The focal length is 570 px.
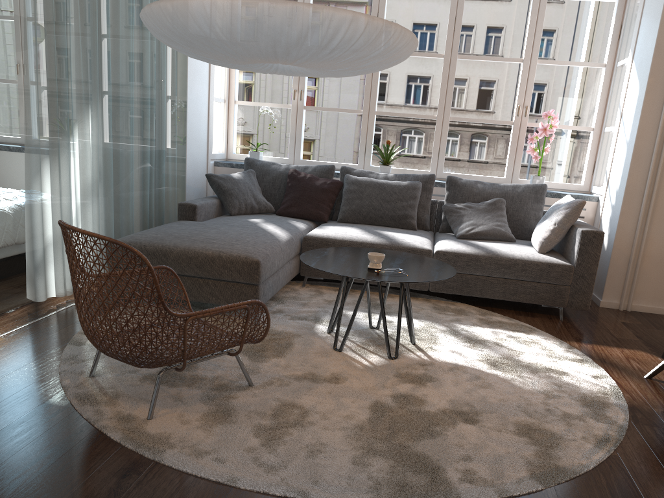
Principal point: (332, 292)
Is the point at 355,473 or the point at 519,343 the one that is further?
the point at 519,343

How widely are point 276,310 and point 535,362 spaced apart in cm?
159

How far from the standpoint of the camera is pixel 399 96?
58.3 m

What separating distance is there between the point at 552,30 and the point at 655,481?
58.1 meters

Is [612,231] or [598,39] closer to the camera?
[612,231]

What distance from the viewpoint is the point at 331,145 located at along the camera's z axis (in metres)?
60.6

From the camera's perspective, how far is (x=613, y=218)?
4.46m

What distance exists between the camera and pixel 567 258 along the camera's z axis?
412 centimetres

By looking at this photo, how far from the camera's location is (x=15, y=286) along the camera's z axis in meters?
2.98

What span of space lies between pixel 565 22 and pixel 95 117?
5718cm

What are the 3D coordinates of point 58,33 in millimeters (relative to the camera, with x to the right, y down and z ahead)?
(-1461, -1379, 3057)

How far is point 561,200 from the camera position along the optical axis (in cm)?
428

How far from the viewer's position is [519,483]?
1.97 m

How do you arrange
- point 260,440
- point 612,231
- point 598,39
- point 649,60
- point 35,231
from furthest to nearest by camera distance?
point 598,39, point 612,231, point 649,60, point 35,231, point 260,440

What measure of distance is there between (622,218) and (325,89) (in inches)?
2329

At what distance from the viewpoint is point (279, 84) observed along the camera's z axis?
6113 cm

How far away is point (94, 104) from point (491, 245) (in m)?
2.83

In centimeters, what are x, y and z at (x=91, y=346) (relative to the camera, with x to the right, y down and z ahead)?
(-119, 27, 285)

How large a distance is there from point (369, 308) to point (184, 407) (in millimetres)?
1419

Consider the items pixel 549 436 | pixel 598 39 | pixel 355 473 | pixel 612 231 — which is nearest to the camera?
pixel 355 473

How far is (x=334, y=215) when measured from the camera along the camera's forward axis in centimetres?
493

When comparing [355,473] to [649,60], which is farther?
[649,60]

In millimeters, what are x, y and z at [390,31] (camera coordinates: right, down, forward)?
(270, -1211, 2664)
